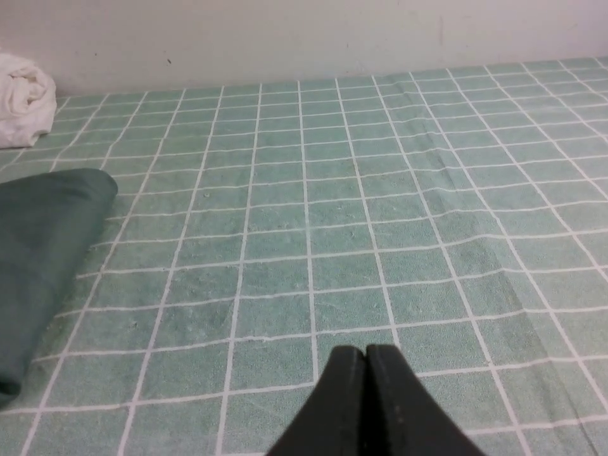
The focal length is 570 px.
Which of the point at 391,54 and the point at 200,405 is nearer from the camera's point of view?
the point at 200,405

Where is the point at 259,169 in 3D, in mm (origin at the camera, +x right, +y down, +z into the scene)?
(-41, -55, 541)

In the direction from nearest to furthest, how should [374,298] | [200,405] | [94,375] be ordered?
[200,405] < [94,375] < [374,298]

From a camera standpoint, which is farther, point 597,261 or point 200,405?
point 597,261

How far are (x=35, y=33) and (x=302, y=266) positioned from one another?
1.723 feet

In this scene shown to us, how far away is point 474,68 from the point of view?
0.746 m

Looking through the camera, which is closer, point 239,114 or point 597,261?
point 597,261

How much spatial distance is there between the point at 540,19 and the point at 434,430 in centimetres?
75.8

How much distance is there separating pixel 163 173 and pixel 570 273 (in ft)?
1.192

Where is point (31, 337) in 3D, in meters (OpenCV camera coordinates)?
(-0.151, 0.061, 0.333)

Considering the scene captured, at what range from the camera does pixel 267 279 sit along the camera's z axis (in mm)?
396

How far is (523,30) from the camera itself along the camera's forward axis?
0.728 metres

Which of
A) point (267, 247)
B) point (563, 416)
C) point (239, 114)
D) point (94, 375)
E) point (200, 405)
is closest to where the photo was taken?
point (563, 416)

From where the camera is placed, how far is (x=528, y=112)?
2.005ft

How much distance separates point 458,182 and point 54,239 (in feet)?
1.038

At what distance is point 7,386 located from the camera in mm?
312

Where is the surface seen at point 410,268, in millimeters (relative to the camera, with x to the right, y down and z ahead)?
(74, 28, 392)

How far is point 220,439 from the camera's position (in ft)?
0.947

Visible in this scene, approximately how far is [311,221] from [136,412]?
0.202 m

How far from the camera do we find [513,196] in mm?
464

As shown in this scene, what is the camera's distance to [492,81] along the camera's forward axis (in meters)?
0.703

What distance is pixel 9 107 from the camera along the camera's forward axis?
672 millimetres

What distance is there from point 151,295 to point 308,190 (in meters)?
0.169
